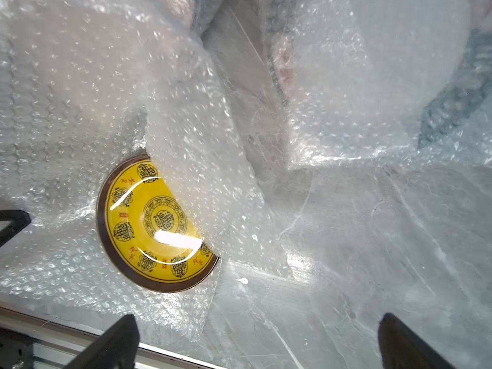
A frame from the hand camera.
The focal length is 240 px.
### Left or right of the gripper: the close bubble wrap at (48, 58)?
left

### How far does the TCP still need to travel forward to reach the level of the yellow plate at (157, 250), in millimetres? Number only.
165

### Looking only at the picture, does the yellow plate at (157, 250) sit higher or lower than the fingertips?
higher

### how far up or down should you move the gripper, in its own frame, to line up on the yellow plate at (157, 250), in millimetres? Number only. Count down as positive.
101

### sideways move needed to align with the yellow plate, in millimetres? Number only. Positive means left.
122

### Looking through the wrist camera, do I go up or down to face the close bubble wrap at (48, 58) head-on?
up

